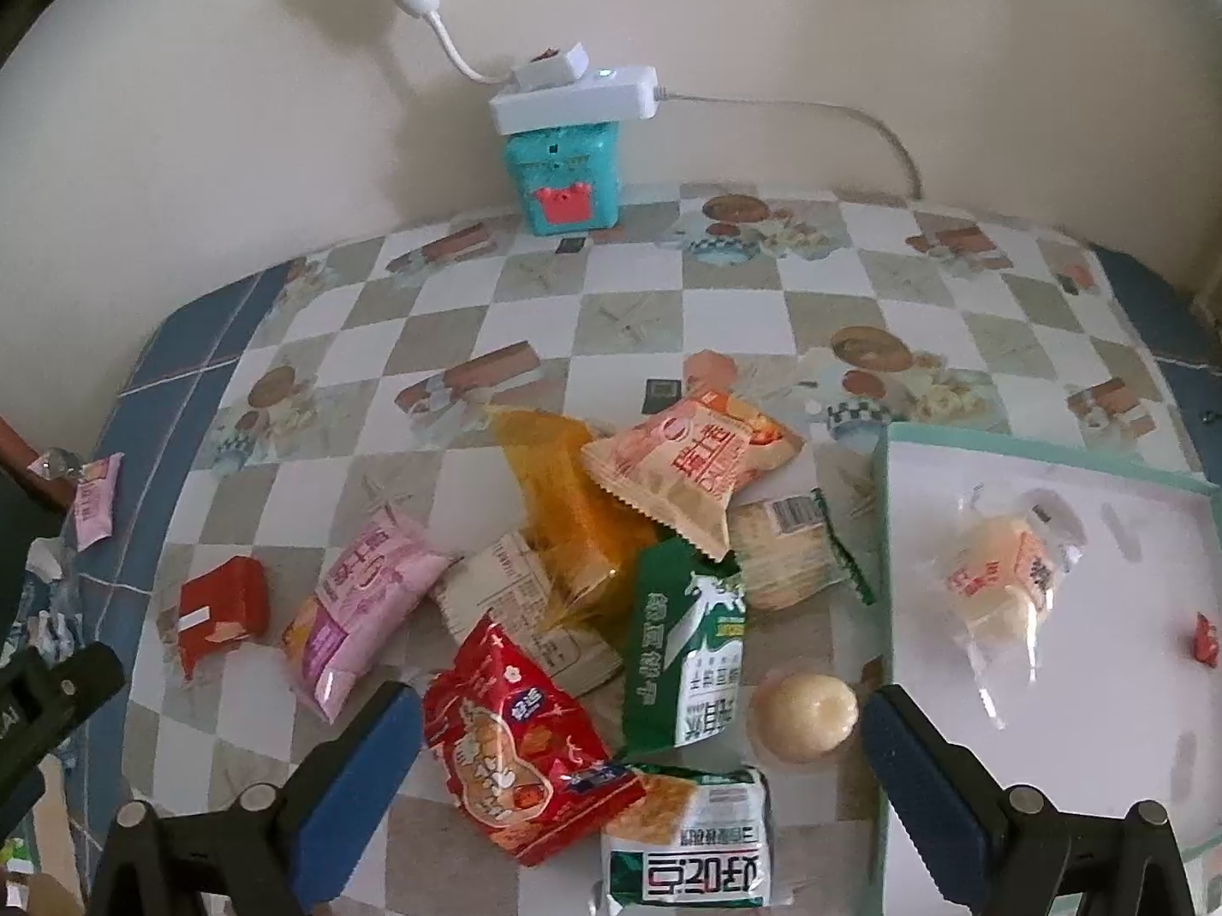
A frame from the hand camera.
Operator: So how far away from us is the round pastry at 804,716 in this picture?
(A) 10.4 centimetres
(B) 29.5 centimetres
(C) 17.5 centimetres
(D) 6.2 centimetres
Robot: (C) 17.5 centimetres
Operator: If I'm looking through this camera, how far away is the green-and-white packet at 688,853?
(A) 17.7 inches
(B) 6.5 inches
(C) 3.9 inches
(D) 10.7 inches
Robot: (B) 6.5 inches
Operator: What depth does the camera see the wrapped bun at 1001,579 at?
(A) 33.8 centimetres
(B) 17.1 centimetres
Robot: (B) 17.1 centimetres
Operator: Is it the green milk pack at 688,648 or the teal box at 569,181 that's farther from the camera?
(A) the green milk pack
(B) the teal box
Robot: (B) the teal box
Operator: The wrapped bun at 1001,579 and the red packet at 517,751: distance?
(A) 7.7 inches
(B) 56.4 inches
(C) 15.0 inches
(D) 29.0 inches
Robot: (A) 7.7 inches
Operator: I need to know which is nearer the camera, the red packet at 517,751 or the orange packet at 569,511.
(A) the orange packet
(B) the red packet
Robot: (B) the red packet
